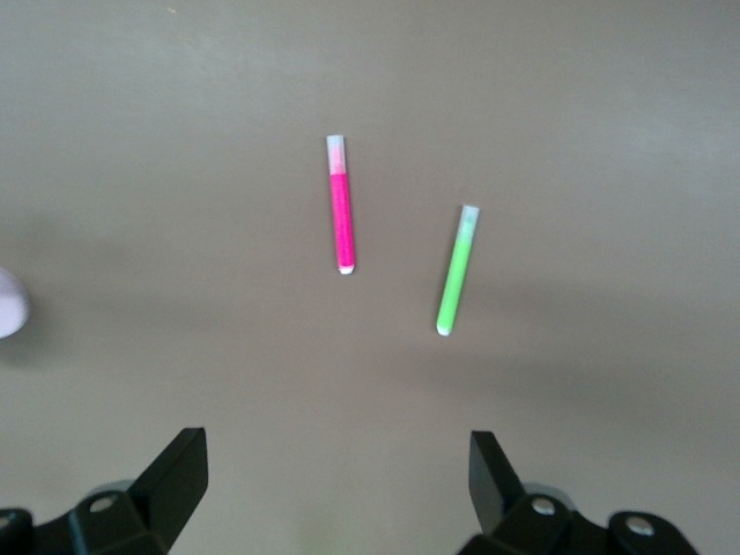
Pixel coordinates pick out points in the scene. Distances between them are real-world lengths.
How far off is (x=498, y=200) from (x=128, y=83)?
14.38 inches

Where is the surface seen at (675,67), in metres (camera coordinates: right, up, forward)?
(0.268, 0.187, 0.391)

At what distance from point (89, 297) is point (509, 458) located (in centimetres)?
48.8

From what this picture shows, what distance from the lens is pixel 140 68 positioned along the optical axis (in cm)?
41.1

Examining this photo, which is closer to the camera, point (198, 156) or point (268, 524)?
point (198, 156)

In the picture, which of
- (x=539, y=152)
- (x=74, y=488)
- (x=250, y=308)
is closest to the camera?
(x=539, y=152)

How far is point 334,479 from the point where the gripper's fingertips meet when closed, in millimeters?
391

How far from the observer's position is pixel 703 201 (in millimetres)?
419

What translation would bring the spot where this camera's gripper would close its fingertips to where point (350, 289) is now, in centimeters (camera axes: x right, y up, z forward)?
(-1.2, 4.9, 29.2)

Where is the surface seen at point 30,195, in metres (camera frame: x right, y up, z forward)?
(-0.345, 0.084, 0.447)

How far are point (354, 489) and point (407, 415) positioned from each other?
115mm

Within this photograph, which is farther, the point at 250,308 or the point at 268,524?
the point at 268,524

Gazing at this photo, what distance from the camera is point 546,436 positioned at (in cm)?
48.7

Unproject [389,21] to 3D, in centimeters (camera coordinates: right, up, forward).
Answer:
(1.4, 22.8, 39.2)

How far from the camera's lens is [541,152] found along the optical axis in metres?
0.414

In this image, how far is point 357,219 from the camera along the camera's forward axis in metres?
0.438

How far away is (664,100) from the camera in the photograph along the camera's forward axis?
15.69 inches

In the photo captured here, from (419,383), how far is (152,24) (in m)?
0.430

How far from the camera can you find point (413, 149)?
0.419 m

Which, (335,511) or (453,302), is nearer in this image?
(453,302)

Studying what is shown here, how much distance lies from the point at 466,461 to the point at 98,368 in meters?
0.423

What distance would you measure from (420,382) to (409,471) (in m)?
0.112

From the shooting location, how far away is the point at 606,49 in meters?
0.390

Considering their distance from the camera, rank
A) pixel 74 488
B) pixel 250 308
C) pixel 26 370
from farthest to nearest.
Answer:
pixel 74 488
pixel 26 370
pixel 250 308

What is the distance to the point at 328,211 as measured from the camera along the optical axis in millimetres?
437

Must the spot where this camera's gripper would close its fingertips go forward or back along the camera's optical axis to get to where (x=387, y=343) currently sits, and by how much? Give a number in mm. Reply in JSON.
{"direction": "forward", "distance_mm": 305}

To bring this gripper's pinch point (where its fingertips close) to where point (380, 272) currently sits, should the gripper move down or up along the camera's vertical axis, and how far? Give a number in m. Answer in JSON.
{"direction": "up", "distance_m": 0.067}
